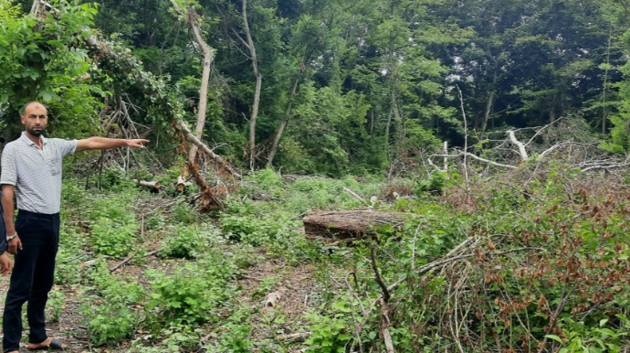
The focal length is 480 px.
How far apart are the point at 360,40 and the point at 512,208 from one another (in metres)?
30.1

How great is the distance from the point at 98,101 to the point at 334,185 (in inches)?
399

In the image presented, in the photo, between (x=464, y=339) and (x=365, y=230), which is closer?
(x=464, y=339)

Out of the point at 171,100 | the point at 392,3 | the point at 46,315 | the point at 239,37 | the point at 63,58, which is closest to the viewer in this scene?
the point at 46,315

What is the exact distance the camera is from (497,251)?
3.63 metres

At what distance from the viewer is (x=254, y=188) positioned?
1227cm

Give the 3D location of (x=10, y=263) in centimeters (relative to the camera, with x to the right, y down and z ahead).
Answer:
(-221, 63, 350)

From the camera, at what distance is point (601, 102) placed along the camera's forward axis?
2758 centimetres

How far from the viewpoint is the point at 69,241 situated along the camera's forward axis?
6.52m

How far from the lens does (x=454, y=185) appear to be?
195 inches

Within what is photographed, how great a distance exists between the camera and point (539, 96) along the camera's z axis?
1303 inches

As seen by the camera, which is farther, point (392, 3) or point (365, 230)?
point (392, 3)

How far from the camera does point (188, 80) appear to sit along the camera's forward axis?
63.3 feet

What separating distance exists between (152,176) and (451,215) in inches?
347

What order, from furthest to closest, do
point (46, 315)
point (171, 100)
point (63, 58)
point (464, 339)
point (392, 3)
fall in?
point (392, 3)
point (171, 100)
point (63, 58)
point (46, 315)
point (464, 339)

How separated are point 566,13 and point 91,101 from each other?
114 feet

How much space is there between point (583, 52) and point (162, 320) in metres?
37.1

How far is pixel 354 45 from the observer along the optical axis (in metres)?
32.9

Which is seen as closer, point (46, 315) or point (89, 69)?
point (46, 315)

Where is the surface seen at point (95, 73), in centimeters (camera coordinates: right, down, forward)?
(-367, -172, 805)

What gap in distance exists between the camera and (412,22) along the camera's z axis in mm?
33094

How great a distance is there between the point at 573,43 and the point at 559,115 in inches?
218

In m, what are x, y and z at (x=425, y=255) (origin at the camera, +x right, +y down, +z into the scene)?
(0.97, 0.70, 4.26)
